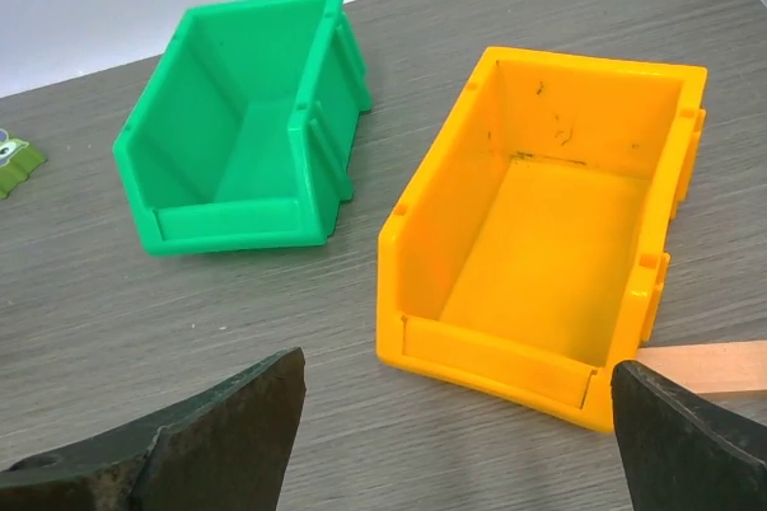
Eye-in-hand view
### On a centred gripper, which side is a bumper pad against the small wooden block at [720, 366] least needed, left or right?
left

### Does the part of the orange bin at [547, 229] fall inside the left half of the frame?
no

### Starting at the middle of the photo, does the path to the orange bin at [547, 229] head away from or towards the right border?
towards

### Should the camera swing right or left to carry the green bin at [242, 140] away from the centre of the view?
right

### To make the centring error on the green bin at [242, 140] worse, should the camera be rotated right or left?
right

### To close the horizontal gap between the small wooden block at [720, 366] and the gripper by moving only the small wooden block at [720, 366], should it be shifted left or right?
left

